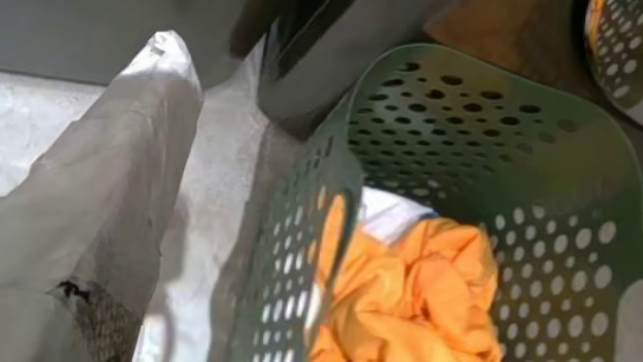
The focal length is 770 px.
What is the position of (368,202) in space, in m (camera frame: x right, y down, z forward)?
(0.044, 0.018, 0.727)

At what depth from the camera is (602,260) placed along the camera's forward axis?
63.7 cm

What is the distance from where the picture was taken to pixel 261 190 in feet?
2.660

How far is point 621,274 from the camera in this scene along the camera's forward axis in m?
0.611

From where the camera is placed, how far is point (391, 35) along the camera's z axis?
1.959 ft

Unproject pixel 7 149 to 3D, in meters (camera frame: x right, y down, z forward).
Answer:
(-0.289, -0.032, 0.737)

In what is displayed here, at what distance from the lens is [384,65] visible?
24.37 inches

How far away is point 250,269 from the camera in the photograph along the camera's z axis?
0.724m

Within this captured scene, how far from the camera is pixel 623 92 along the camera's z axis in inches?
23.85

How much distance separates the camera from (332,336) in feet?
2.214

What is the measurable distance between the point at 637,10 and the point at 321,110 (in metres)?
0.352

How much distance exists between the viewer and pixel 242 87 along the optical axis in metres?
0.831

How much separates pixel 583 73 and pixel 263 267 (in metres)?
0.310

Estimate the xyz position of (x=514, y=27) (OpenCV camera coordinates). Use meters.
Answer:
(0.141, -0.114, 0.547)

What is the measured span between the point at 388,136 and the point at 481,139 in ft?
0.296

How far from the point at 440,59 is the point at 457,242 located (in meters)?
0.188

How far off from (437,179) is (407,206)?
88 millimetres
